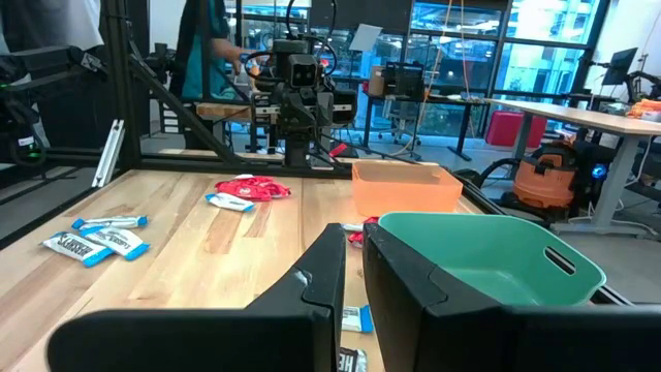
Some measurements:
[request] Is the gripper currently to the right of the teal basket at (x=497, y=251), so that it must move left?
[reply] No
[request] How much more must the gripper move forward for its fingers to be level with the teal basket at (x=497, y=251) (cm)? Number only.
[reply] 27.7
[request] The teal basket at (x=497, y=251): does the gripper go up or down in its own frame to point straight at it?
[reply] down
